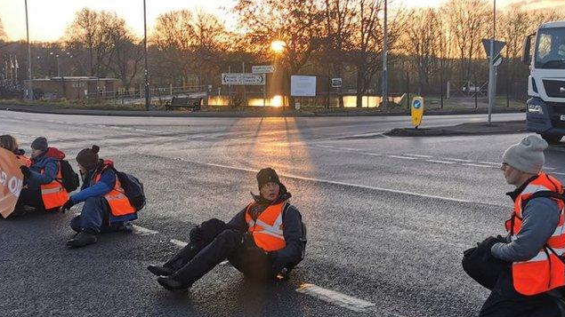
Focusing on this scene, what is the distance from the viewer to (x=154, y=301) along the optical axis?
497cm

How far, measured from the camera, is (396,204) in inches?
353

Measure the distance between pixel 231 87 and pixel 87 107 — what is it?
9.95 metres

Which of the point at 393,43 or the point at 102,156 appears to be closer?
the point at 102,156

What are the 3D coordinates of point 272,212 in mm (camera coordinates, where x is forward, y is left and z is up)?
(5349, 83, -447)

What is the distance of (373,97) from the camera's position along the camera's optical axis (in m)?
60.3

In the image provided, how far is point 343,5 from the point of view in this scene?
4247cm

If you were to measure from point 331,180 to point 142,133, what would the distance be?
11.2 m

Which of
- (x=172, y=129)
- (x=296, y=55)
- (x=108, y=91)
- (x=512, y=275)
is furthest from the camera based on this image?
(x=108, y=91)

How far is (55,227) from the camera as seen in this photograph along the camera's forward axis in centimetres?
749

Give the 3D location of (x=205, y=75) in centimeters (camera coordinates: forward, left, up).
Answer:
(6210, 749, 809)

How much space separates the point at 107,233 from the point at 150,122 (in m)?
20.1

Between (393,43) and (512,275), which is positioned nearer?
(512,275)

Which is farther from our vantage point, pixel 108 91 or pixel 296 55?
pixel 108 91

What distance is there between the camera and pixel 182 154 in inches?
586

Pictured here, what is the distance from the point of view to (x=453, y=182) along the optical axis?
10.9 metres

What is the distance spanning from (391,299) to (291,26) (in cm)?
3911

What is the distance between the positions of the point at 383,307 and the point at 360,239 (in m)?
2.14

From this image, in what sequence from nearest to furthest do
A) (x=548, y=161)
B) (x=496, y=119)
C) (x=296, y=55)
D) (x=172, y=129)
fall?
(x=548, y=161) → (x=172, y=129) → (x=496, y=119) → (x=296, y=55)

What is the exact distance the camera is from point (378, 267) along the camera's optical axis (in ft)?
19.4

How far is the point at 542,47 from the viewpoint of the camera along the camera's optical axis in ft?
52.2

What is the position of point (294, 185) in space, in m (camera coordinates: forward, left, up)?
(10.58, -0.18, -0.43)

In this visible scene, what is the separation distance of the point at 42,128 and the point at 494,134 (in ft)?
50.8
